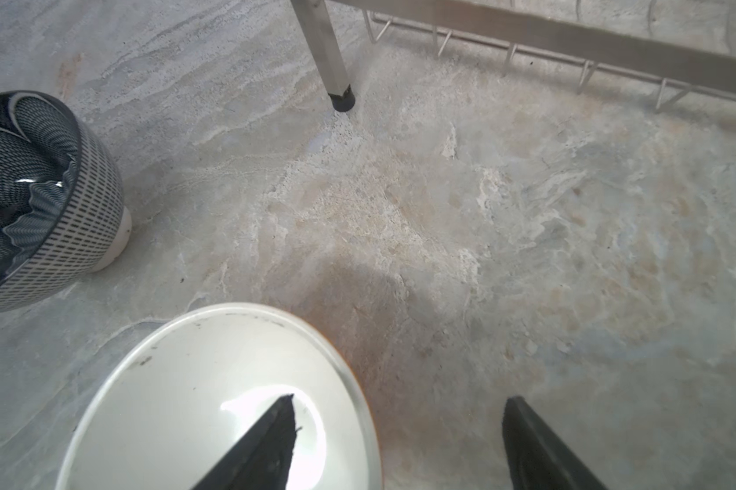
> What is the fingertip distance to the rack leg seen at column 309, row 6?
Estimated at 17.2 centimeters.
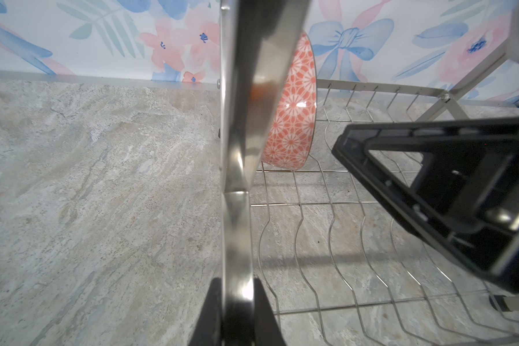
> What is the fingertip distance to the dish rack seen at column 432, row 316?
Estimated at 25.4 centimeters.
